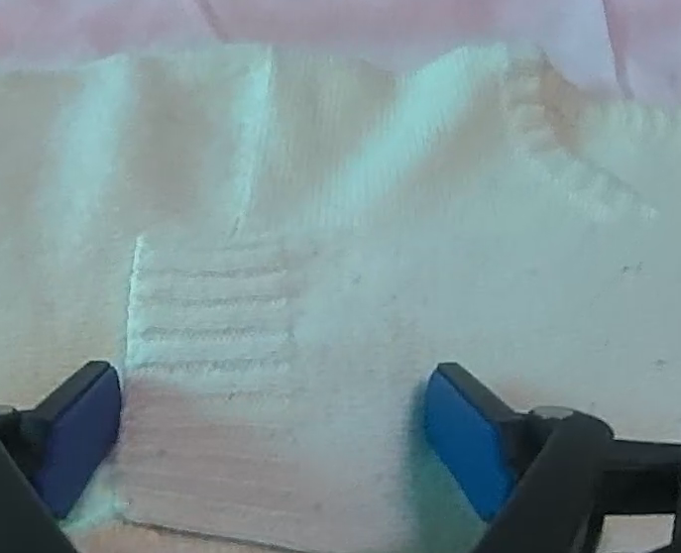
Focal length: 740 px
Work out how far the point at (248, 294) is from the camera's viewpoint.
Its depth is about 6.5in.
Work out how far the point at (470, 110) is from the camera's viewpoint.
Its depth is about 8.7in.
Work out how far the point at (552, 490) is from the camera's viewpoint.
Its depth is about 3.4in.
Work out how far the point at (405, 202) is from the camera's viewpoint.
Its depth is about 7.6in.
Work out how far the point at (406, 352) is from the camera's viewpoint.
Its depth is about 6.4in.
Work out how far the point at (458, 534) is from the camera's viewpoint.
Its depth is about 5.6in.
